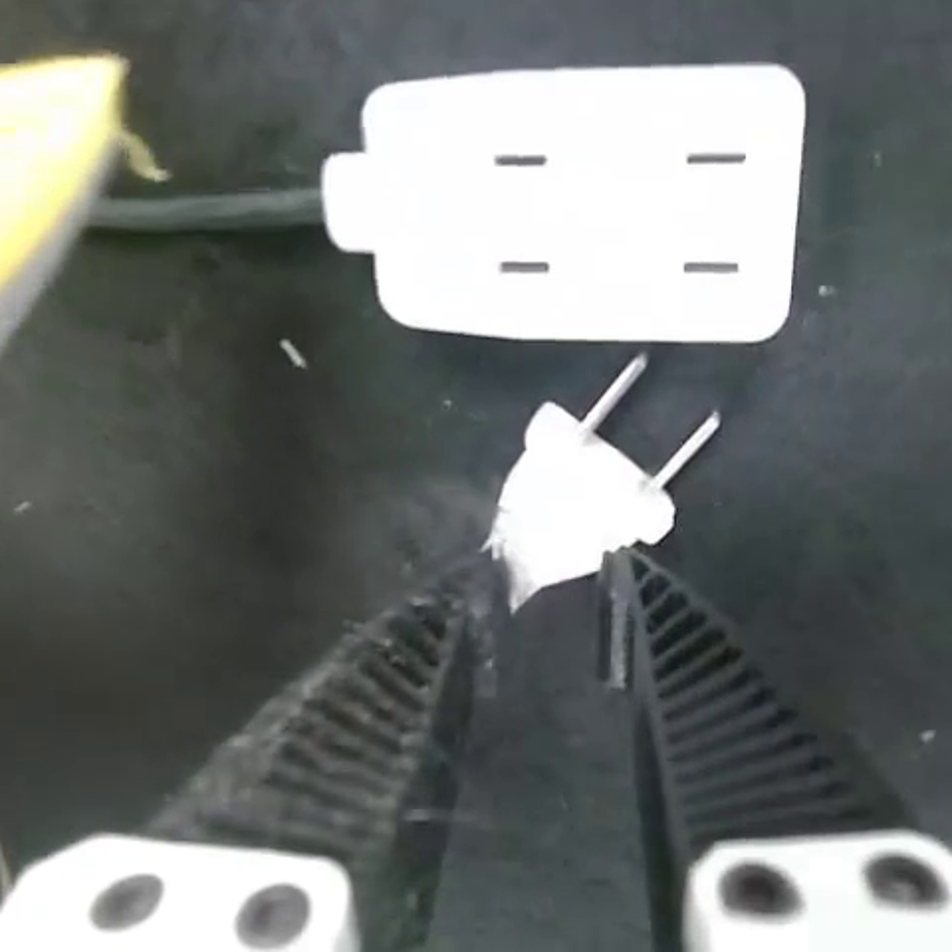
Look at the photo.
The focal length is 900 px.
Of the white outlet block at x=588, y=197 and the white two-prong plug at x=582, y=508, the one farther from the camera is the white two-prong plug.
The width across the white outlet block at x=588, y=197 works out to 3 centimetres.
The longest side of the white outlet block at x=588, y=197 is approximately 6 centimetres.
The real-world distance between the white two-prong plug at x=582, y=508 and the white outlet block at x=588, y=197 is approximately 5 centimetres.
